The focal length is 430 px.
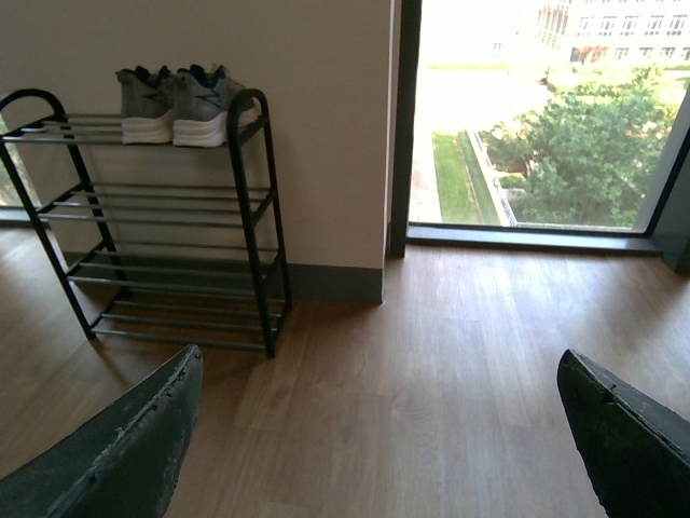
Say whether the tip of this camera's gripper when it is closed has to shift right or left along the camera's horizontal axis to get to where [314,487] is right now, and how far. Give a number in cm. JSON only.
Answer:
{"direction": "left", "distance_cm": 6.3}

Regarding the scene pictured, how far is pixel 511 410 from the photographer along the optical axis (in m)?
0.880

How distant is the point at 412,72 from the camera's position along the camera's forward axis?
1035 millimetres

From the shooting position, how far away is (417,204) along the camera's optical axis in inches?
54.55

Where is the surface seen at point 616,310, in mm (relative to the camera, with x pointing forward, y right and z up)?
(1141, 726, -124)

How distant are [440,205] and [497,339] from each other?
0.507m

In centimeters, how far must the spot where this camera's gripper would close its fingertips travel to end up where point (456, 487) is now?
77.3

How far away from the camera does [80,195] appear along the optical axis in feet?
3.473

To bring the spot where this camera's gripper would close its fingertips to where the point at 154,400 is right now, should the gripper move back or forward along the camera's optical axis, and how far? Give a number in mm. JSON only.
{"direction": "back", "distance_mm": 23}

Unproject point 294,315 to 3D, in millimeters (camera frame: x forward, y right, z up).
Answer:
(1143, -134, -137)

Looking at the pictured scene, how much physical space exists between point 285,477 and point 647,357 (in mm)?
861

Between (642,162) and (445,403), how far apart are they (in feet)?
3.124

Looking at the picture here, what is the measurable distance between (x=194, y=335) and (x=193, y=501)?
1.413ft

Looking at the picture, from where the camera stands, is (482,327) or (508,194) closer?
(482,327)

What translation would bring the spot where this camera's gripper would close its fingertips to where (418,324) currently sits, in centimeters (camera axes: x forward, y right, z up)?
(101.1, 18.2, -13.3)

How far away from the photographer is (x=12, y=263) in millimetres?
1367

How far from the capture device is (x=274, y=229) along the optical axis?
1.058 m

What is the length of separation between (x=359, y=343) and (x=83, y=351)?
67.9 cm

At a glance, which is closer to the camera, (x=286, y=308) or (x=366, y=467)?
(x=366, y=467)

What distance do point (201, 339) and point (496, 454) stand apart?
72.2cm

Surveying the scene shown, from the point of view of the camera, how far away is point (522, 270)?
130.9 centimetres

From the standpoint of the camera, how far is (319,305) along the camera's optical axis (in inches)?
46.41

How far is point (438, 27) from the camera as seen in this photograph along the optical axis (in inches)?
43.38

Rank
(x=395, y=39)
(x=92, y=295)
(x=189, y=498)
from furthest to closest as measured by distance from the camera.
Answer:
1. (x=92, y=295)
2. (x=395, y=39)
3. (x=189, y=498)

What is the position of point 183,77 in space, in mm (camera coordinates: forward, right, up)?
(708, -268, 310)

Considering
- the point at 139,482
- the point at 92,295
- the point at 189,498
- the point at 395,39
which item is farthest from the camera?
the point at 92,295

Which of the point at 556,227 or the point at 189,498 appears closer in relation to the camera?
the point at 189,498
